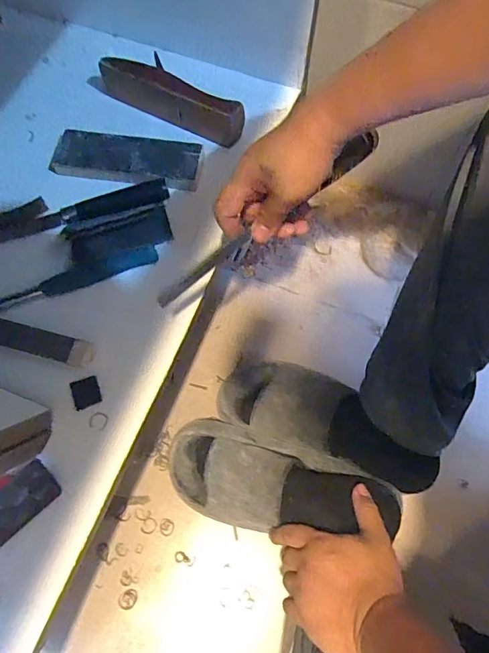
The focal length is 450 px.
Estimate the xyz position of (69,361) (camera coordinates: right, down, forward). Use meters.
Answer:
(-0.177, 0.035, 0.453)

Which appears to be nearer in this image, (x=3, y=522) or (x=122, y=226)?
(x=3, y=522)

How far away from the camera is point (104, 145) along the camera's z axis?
55.8 cm

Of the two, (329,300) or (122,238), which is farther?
(329,300)

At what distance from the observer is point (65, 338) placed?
0.461 meters

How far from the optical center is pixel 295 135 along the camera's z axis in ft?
1.205

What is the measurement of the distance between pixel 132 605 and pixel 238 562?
0.433 ft

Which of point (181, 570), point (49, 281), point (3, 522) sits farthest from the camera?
point (181, 570)

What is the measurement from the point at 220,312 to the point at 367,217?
0.290m

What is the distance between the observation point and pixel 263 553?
551mm

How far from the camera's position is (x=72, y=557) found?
398 mm

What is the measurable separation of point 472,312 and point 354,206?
35.2 centimetres

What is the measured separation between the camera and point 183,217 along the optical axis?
0.513 m

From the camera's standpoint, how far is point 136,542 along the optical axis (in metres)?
0.553

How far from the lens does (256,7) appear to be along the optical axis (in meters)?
0.567

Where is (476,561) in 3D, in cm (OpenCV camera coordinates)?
(28.7, 29.1, 55.4)

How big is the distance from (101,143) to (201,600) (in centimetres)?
56.9

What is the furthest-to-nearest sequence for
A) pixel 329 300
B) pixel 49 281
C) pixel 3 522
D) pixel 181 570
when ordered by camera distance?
pixel 329 300
pixel 181 570
pixel 49 281
pixel 3 522

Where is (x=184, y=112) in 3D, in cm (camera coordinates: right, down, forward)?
(-7.5, -26.6, 55.9)

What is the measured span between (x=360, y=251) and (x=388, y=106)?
0.381 metres

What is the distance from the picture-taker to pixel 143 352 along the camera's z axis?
478 millimetres

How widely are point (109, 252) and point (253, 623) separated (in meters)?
0.460

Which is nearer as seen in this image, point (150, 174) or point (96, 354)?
point (96, 354)
